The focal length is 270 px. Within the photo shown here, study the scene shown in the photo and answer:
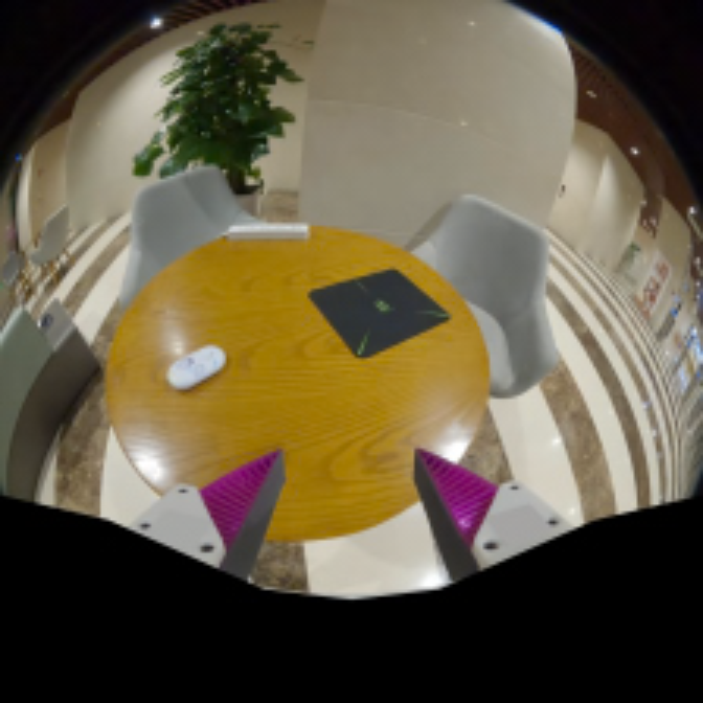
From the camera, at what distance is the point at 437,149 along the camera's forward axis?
921 mm

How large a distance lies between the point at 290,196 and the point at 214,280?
10.338 feet

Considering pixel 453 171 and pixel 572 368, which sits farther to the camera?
pixel 572 368

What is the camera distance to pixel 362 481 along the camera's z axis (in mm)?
332

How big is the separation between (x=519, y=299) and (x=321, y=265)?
93.2 cm

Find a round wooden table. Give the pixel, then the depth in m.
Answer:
[299,393], 0.408 m

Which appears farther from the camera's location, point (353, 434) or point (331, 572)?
point (331, 572)

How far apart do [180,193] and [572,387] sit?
2876 mm

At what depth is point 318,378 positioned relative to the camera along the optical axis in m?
0.432

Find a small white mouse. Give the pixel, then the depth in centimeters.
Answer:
[196, 368], 38.1 centimeters

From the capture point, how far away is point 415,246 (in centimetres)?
132.1

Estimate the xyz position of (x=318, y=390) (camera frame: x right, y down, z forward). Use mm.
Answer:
(-51, 61, 417)

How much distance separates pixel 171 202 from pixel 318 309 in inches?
41.43

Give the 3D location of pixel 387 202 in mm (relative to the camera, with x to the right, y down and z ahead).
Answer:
(162, -677, 1121)

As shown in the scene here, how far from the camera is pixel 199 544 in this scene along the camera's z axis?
0.060 m

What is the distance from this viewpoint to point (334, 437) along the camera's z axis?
369 mm

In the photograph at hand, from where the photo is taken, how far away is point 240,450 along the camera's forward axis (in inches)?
13.16

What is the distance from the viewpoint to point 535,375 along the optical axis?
802 millimetres

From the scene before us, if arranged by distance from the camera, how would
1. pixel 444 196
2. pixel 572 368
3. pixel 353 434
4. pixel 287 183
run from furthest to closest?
pixel 287 183 → pixel 572 368 → pixel 444 196 → pixel 353 434

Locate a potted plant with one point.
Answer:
(221,95)
